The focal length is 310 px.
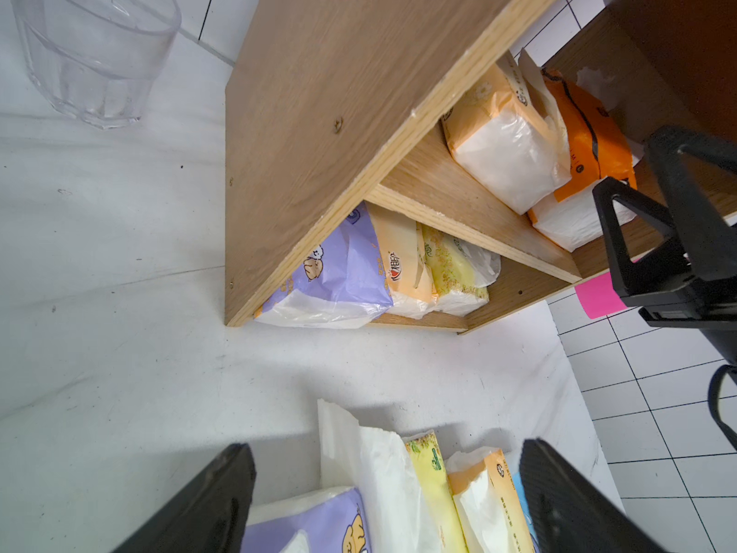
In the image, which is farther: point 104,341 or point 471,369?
point 471,369

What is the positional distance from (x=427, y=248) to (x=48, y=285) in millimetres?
314

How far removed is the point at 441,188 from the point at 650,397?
2.520 feet

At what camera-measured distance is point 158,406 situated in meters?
0.194

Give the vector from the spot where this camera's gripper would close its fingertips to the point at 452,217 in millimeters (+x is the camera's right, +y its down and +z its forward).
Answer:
(47, -83, 86)

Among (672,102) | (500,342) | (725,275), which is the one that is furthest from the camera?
(500,342)

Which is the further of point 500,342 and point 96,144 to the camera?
point 500,342

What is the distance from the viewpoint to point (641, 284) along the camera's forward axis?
0.189 m

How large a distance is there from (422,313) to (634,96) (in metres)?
0.305

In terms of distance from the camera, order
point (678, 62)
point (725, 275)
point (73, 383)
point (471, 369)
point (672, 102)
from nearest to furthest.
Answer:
point (725, 275) → point (73, 383) → point (678, 62) → point (672, 102) → point (471, 369)

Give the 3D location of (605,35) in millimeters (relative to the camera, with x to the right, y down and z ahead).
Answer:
(268, -256, 344)

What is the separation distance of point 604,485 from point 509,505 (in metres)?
0.455

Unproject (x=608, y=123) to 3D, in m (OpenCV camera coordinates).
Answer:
(0.224, -0.134, 0.283)

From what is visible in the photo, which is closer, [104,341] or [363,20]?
[363,20]

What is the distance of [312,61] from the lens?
7.37 inches

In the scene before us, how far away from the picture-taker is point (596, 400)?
2.329 feet

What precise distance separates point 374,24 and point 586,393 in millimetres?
870

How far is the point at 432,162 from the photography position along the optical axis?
195mm

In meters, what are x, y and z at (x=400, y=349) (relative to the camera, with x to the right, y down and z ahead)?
(0.038, 0.078, 0.353)

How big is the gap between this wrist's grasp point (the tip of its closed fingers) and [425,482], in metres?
0.170

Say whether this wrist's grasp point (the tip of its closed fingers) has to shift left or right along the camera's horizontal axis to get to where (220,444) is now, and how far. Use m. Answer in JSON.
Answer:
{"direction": "left", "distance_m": 0.100}

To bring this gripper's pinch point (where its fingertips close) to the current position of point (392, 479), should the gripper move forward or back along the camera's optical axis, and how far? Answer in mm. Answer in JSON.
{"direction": "forward", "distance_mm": 97}

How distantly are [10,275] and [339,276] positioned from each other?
0.186 m

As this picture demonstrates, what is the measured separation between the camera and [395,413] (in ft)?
1.021

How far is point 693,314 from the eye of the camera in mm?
168

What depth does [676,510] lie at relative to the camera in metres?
0.577

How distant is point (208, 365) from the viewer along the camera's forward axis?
0.727 feet
